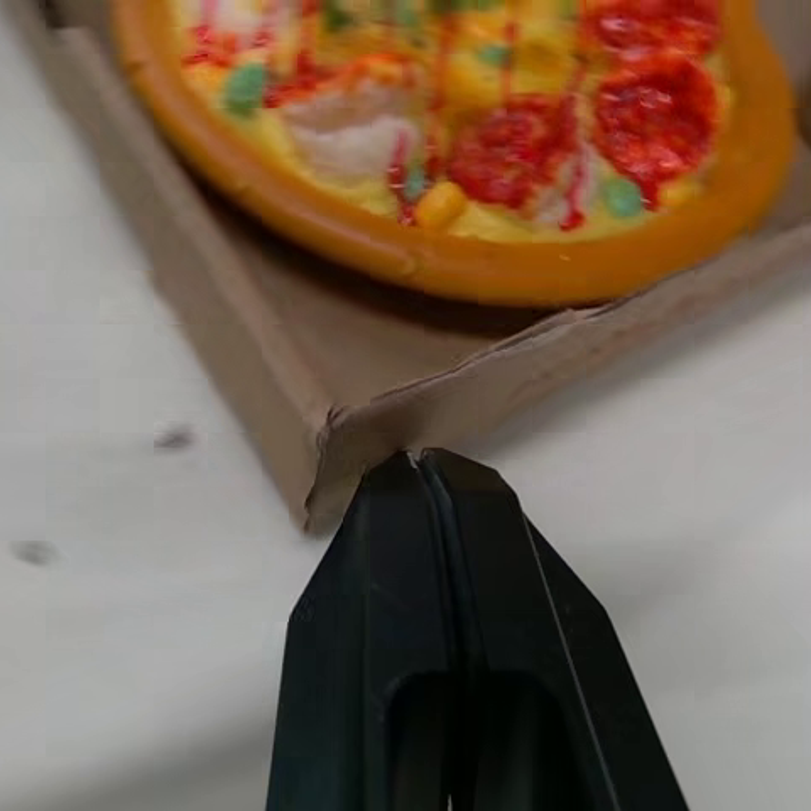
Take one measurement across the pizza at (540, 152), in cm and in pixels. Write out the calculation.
True size ≈ 13.6 cm
Endpoints: (186, 152), (789, 152)
Apparent size = 789 − 186 = 603 px
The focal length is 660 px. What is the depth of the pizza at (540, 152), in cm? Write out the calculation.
Distance from the camera = focal length × true size ÷ apparent size = 660 × 13.6 ÷ 603 = 14.9 cm
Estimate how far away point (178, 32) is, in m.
0.139
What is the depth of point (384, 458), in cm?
9.5
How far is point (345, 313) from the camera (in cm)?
14.3
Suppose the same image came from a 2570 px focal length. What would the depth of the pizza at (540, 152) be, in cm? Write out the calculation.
Distance from the camera = focal length × true size ÷ apparent size = 2570 × 13.6 ÷ 603 = 58.0 cm
